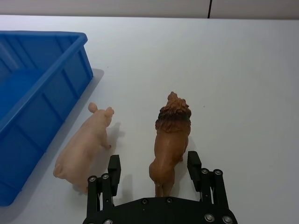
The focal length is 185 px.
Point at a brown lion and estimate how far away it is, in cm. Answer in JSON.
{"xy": [170, 135], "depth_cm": 17.3}
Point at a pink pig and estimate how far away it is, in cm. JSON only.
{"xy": [86, 145], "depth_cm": 16.6}
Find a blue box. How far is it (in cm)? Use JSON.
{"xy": [56, 79], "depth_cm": 22.4}
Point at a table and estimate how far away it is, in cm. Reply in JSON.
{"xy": [243, 70], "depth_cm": 29.7}
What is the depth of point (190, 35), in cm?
38.2
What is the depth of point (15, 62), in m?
0.33
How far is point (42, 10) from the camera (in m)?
0.51
